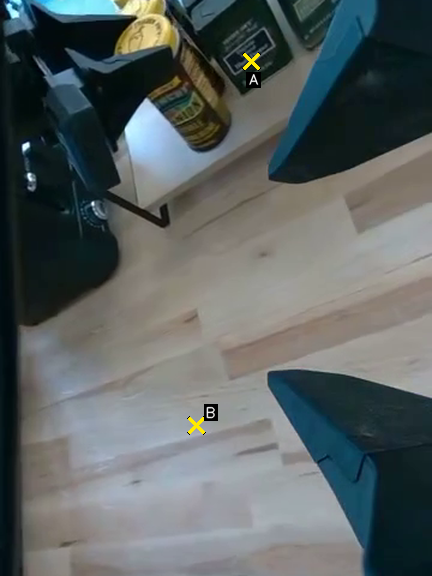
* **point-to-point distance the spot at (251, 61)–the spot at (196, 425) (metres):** 0.350
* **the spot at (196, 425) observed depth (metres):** 0.389
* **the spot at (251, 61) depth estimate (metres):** 0.364
